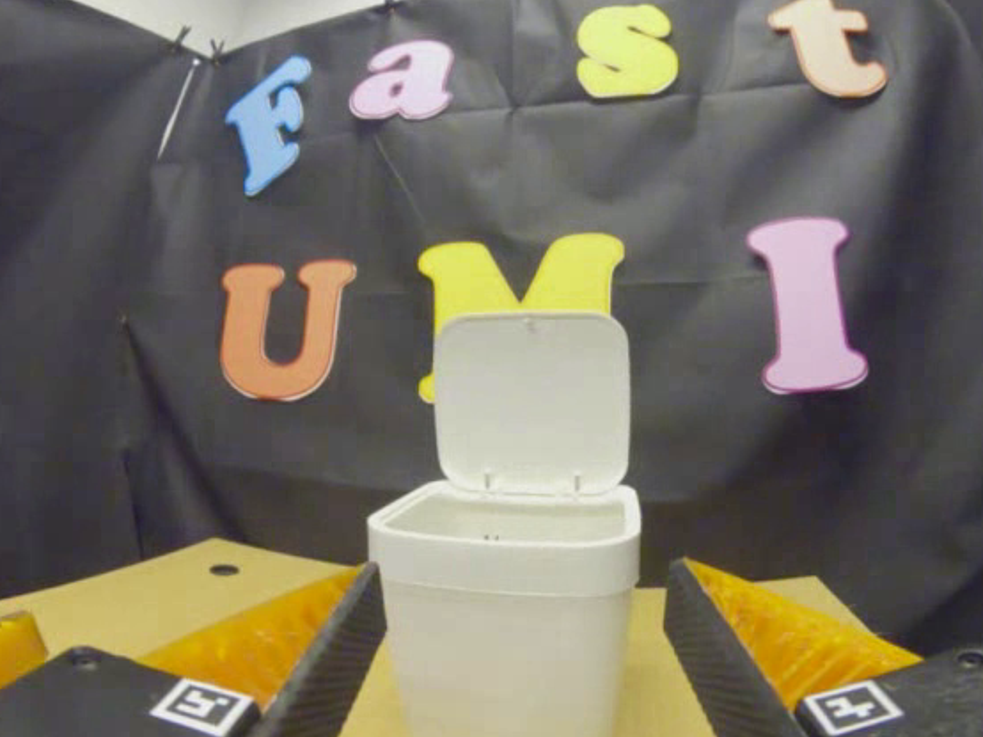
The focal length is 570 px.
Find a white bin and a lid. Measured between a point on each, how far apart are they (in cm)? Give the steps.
White bin: pixel (515, 498), depth ≈ 55.0 cm
Lid: pixel (531, 364), depth ≈ 55.8 cm
Difference in the image plane ≈ 15.5 cm
Depth difference = 55.8 - 55.0 = 0.8 cm
Total distance = sqrt(difference in the image plane^2 + depth difference^2) = sqrt(15.5^2 + 0.8^2) = 15.5 cm
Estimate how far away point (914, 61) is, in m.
0.769
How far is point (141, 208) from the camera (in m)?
1.116
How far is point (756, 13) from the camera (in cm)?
92.3
